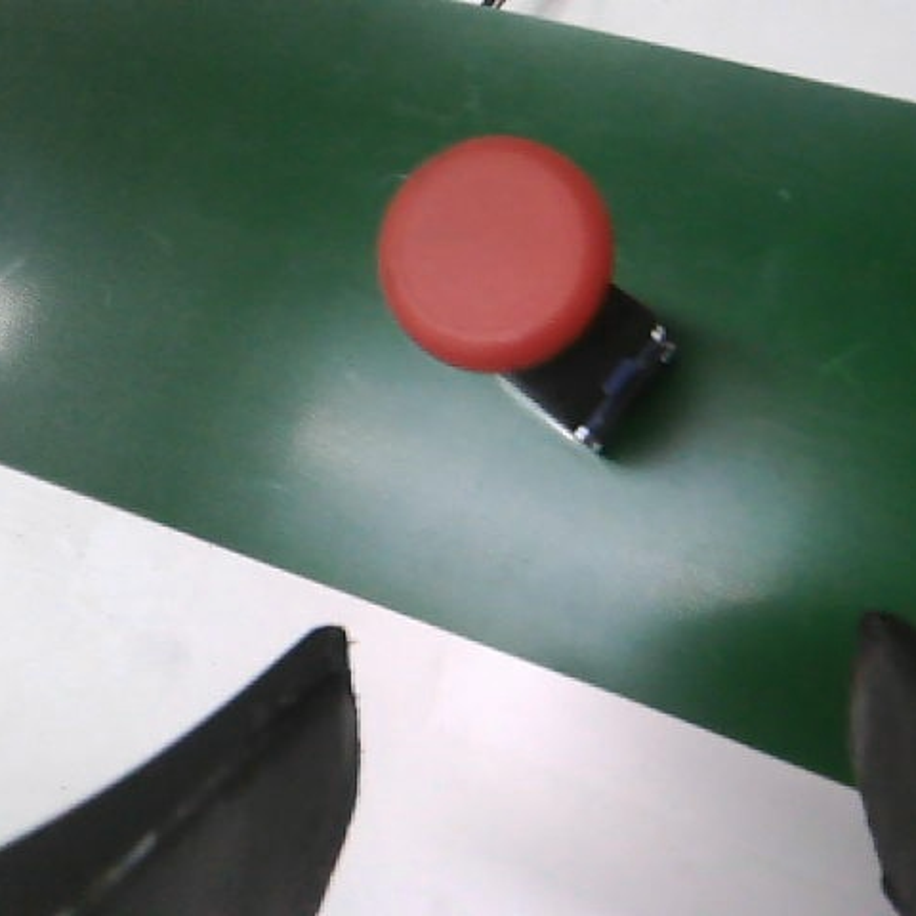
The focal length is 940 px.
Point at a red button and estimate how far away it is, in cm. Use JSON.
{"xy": [497, 239], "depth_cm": 13.6}
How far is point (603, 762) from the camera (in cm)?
26.9
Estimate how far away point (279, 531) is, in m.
0.223
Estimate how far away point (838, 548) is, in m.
0.204
